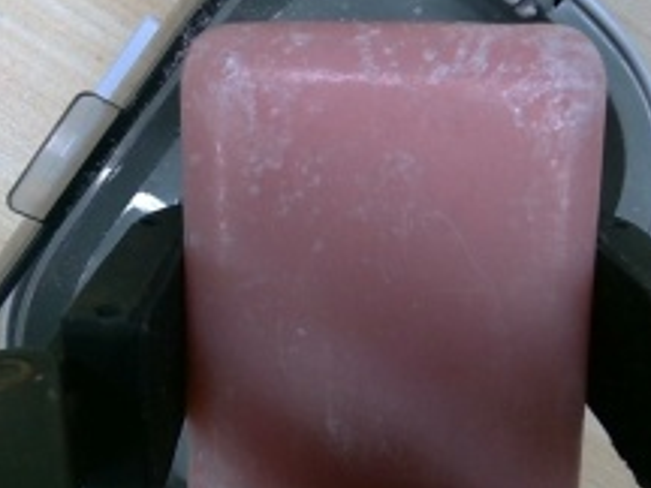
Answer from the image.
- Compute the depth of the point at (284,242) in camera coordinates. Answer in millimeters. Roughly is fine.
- 77 millimetres
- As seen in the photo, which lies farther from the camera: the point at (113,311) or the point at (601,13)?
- the point at (601,13)
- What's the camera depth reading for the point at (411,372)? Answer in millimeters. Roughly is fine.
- 79 millimetres
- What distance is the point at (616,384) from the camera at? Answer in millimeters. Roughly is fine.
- 81 millimetres
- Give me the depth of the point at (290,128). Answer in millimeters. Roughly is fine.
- 74 millimetres
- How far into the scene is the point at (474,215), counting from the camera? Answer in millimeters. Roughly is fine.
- 75 millimetres
